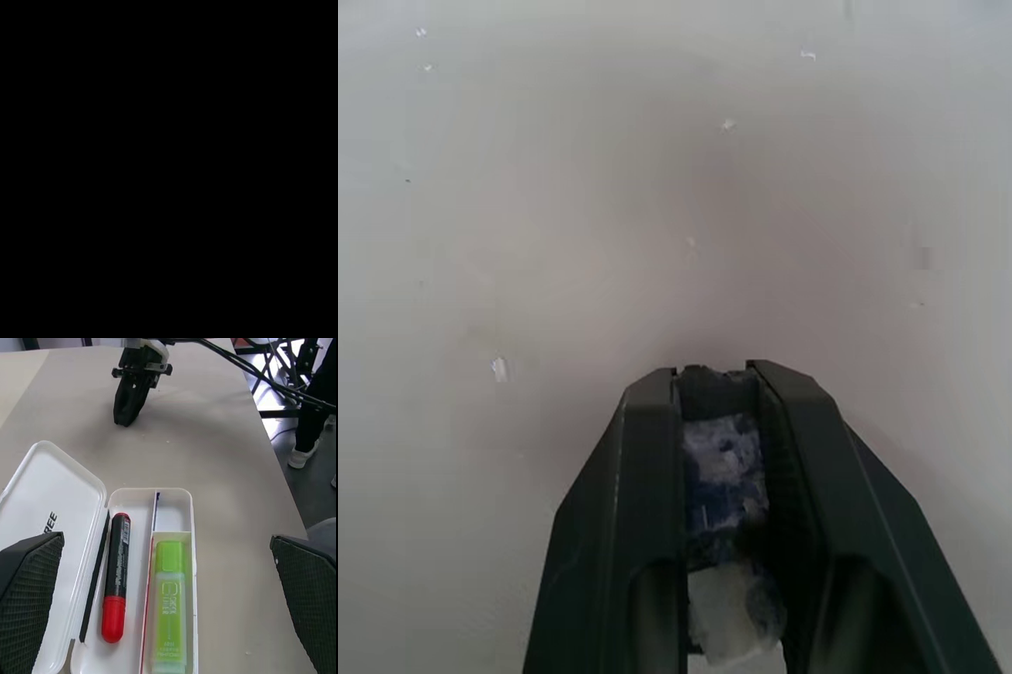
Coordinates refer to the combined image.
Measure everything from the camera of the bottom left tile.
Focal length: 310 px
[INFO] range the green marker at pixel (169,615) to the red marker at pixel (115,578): 5.3 centimetres
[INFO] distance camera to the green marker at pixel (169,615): 22.9 centimetres
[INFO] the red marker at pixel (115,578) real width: 1.6 centimetres
